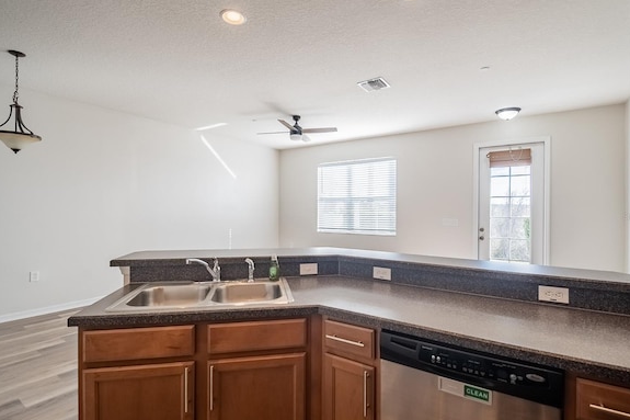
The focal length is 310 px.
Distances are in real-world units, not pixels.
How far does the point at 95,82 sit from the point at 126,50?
1.03m

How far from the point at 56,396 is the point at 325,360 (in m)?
2.06

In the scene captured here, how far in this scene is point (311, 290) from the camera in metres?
1.78

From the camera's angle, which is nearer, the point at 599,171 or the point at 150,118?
the point at 599,171

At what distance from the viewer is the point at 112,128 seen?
4.27 meters

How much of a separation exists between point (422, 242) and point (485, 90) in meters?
2.60

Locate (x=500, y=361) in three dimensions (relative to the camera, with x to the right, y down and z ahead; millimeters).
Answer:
(647, 530, 1070)

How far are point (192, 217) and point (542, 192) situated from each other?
533cm

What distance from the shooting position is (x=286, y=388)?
146 cm

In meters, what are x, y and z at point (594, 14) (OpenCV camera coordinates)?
(1.89, -1.32, 2.13)

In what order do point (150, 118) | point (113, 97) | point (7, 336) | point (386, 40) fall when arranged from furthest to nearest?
point (150, 118), point (113, 97), point (7, 336), point (386, 40)

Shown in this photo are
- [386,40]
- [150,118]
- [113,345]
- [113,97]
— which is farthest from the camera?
[150,118]

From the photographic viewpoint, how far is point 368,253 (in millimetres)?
2245

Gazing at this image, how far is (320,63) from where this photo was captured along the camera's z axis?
2832mm

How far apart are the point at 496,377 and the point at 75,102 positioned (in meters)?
5.08

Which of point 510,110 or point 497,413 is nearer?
point 497,413

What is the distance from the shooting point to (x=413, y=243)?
209 inches

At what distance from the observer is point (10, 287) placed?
3.43 meters

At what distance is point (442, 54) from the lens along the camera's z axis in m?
2.67

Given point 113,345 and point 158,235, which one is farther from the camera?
point 158,235

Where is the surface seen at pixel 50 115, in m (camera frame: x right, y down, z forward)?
(-3.23, -1.15, 3.73)

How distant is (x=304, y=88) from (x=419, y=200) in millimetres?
2880

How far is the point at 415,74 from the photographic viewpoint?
303 centimetres
